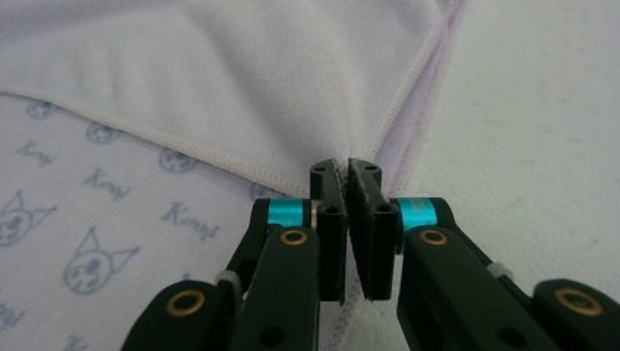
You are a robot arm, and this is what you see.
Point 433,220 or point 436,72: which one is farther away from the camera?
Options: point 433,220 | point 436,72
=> point 436,72
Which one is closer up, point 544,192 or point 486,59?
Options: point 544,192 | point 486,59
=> point 544,192
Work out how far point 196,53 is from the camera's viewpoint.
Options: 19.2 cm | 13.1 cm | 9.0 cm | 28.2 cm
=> 19.2 cm
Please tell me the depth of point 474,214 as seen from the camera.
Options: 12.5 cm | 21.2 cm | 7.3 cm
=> 12.5 cm
